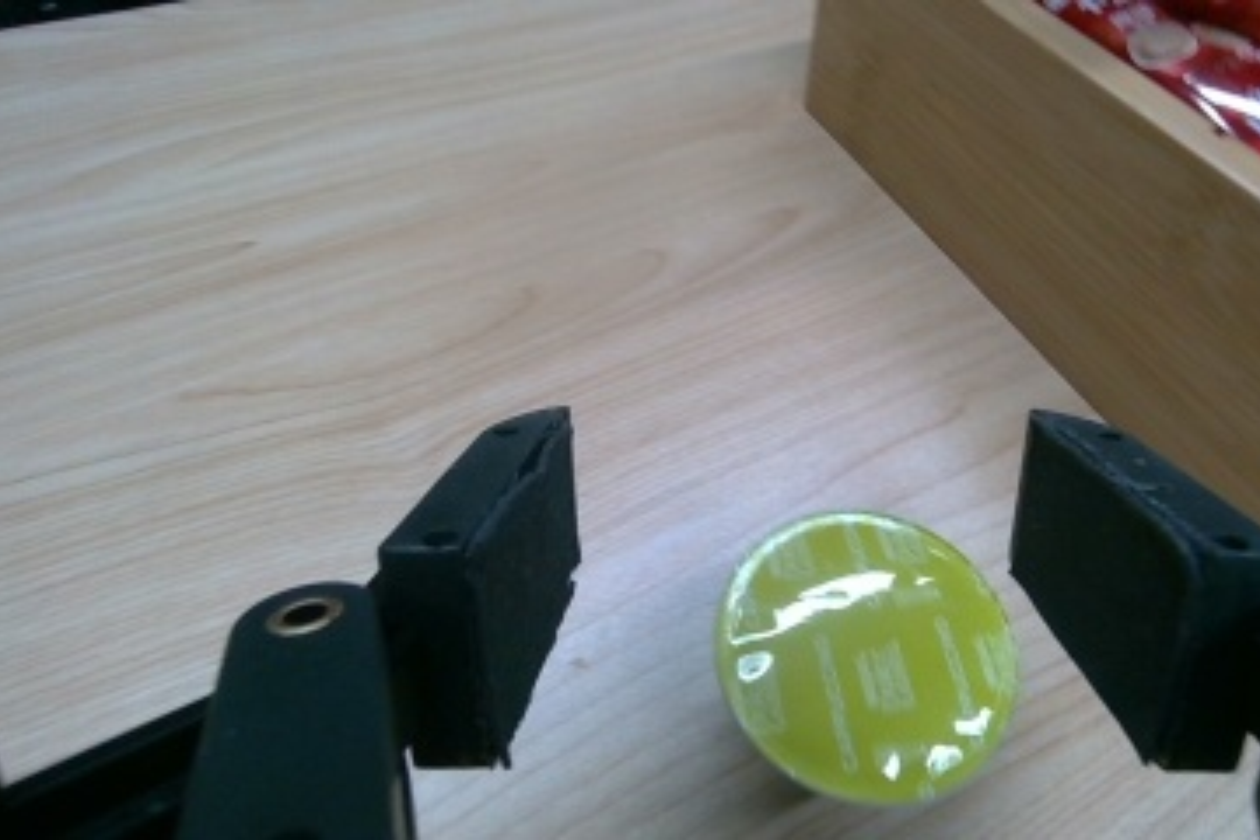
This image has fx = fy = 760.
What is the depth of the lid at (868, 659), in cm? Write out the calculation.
Real size: about 5.1 cm
Edge pixels: (719, 659), (1013, 659)
Size in pixels = 1013 - 719 = 294 px
Distance from the camera = focal length * real size / size in pixels = 760 * 5.1 / 294 = 13.2 cm
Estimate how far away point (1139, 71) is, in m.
0.18
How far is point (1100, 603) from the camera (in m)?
0.08
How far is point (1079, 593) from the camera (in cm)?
8.5
